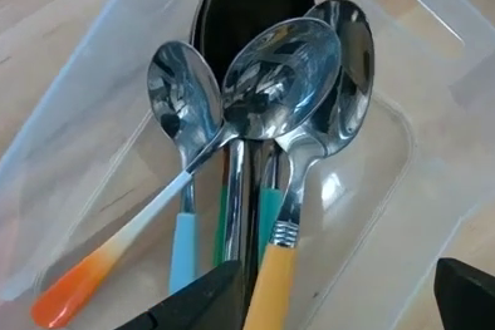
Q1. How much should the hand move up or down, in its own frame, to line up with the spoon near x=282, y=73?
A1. up 5.0 centimetres

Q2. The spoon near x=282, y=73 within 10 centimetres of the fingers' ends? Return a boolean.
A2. true

